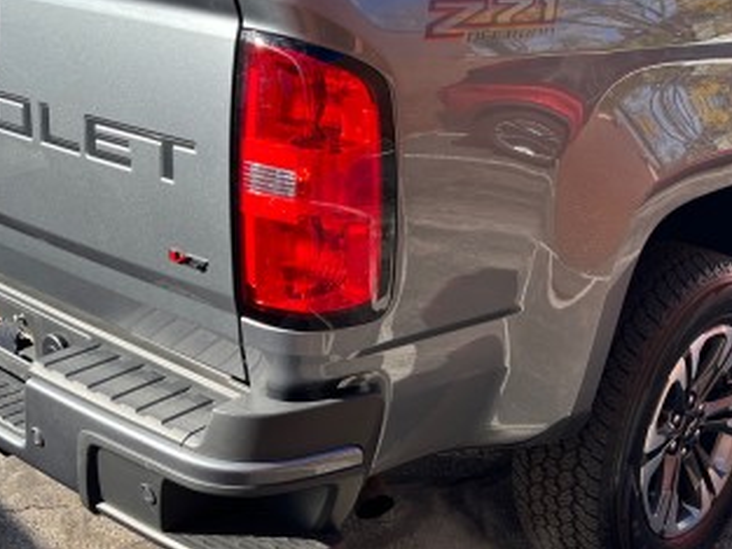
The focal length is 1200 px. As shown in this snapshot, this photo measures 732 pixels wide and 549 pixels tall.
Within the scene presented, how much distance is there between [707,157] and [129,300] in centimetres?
134

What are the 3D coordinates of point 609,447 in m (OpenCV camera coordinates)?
(0.55, 0.39, 2.73)

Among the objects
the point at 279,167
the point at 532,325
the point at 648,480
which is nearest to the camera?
the point at 279,167

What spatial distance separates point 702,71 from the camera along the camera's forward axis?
272cm

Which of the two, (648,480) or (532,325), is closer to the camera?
(532,325)

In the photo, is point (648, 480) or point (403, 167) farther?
point (648, 480)

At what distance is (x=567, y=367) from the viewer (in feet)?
8.27

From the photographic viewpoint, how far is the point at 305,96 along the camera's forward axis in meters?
2.01

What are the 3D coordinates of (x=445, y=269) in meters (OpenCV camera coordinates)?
(0.15, -0.01, 2.24)

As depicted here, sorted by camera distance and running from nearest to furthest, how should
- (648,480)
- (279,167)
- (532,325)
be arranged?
(279,167), (532,325), (648,480)

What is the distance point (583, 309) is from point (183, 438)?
2.83 ft

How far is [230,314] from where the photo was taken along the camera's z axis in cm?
220

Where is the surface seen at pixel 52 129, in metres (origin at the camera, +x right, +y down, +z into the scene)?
(-0.62, -0.29, 2.43)

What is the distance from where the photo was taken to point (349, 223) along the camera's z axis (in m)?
2.09

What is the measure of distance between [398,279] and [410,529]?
55.7 inches

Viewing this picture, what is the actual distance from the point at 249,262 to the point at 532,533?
3.97 ft

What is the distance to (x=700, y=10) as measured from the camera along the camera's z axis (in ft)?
8.86

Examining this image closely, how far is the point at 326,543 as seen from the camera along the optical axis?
7.38 feet

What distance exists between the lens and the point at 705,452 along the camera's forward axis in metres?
3.17

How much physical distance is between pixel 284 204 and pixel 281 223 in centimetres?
3

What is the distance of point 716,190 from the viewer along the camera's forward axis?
9.31ft

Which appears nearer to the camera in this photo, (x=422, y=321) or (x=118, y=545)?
(x=422, y=321)

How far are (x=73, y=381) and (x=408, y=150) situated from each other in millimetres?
826
